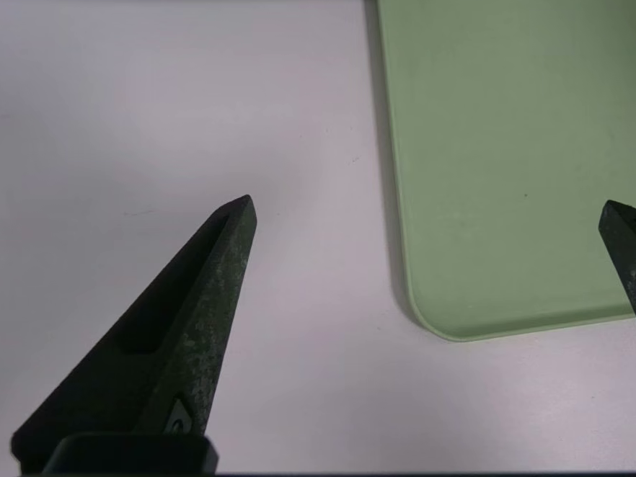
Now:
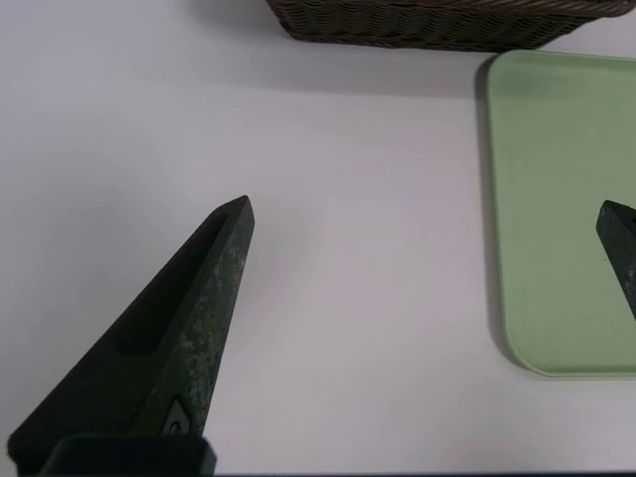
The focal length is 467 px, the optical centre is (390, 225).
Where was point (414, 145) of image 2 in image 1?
[285, 68]
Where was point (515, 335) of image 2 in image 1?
[419, 297]
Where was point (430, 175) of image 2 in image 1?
[307, 107]
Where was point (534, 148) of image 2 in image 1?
[438, 63]
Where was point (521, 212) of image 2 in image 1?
[424, 147]
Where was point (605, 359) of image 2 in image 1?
[521, 312]
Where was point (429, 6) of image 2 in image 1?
out of view
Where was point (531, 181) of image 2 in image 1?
[435, 107]
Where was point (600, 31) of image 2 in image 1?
out of view
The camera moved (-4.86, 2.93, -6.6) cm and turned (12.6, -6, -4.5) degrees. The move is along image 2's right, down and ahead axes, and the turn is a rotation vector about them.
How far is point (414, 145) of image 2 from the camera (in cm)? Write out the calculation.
Match in image 1: (285, 68)
Lens distortion: small
With the camera's turn undone = (285, 68) rotated by (-12.6, 6, 4.5) degrees = (347, 172)
Disparity in x = 347 - 414 = -67 px
Pixels from centre = 347 - 390 = -43 px
Depth = (focal length * move right - pixels from centre * move ahead) / disparity = (467 * (-4.86) - (-43) * (-6.6)) / (-67) = (-2269.62 - 283.8) / (-67) = -2553.42 / (-67) = 38.1 cm
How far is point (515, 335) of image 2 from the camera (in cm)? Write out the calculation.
Match in image 1: (419, 297)
Lens distortion: small
With the camera's turn undone = (419, 297) rotated by (-12.6, 6, 4.5) degrees = (462, 414)
Disparity in y = 414 - 335 = 79 px
Pixels from centre = 414 - 225 = 189 px
Depth = (focal length * move down - pixels from centre * move ahead) / disparity = (467 * 2.93 - 189 * (-6.6)) / 79 = (1368.31 - (-1247.4)) / 79 = 2615.71 / 79 = 33.1 cm
